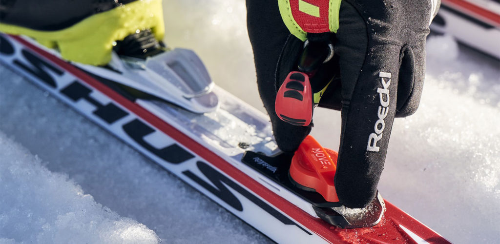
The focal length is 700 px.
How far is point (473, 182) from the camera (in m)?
0.412
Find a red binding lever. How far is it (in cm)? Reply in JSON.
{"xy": [315, 168], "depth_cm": 36.5}
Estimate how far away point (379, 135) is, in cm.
32.4
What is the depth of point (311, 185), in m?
0.370
